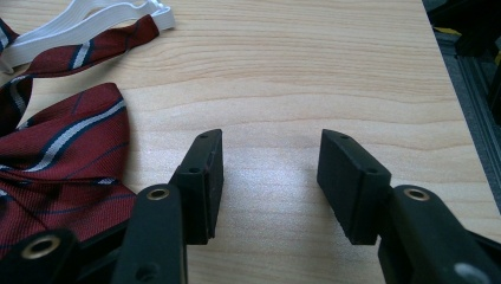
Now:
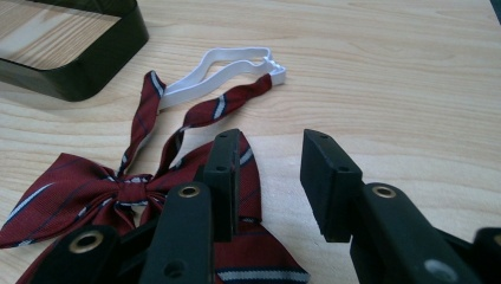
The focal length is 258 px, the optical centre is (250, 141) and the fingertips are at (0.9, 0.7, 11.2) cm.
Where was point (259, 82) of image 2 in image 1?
[138, 24]
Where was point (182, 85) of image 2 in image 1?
[39, 34]
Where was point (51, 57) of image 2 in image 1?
out of view
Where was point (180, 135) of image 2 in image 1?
[17, 86]
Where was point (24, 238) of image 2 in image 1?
out of view
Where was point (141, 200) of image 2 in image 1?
out of view
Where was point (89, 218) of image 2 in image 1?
out of view
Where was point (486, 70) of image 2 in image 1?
[392, 4]
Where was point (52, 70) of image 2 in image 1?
out of view
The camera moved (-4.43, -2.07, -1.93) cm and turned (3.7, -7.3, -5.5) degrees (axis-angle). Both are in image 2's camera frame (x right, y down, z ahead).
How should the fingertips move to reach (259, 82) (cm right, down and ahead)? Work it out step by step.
Same point in image 1: (138, 24)
Lens distortion: small
Without the rotation = (138, 24) rotated by (-3.7, 7.3, 5.5) degrees = (188, 40)
Disparity in x = 188 - 259 = -71 px
Pixels from centre = 188 - 250 = -62 px
Depth = (focal length * move right - pixels from centre * move ahead) / disparity = (258 * (-4.43) - (-62) * (-1.93)) / (-71) = (-1142.94 - 119.66) / (-71) = -1262.6 / (-71) = 17.8 cm
Right of the camera = (x - centre x) * depth / focal length = (259 - 250) * 17.8 / 258 = 0.6 cm
Down from the camera = (y - centre y) * depth / focal length = (82 - 141) * 17.8 / 258 = -4.1 cm
Offset = (right, down, depth) - fingertips = (0.6, -4.1, 17.8) - (0.9, 0.7, 11.2) = (-0.3, -4.8, 6.6) cm
Would closing now pinch that exact spot? no
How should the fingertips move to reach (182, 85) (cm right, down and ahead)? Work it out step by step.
Same point in image 1: (39, 34)
Lens distortion: small
Without the rotation = (39, 34) rotated by (-3.7, 7.3, 5.5) degrees = (102, 45)
Disparity in x = 102 - 182 = -80 px
Pixels from centre = 102 - 250 = -148 px
Depth = (focal length * move right - pixels from centre * move ahead) / disparity = (258 * (-4.43) - (-148) * (-1.93)) / (-80) = (-1142.94 - 285.64) / (-80) = -1428.58 / (-80) = 17.9 cm
Right of the camera = (x - centre x) * depth / focal length = (182 - 250) * 17.9 / 258 = -4.7 cm
Down from the camera = (y - centre y) * depth / focal length = (85 - 141) * 17.9 / 258 = -3.9 cm
Offset = (right, down, depth) - fingertips = (-4.7, -3.9, 17.9) - (0.9, 0.7, 11.2) = (-5.6, -4.6, 6.7) cm
Would closing now pinch that exact spot? no
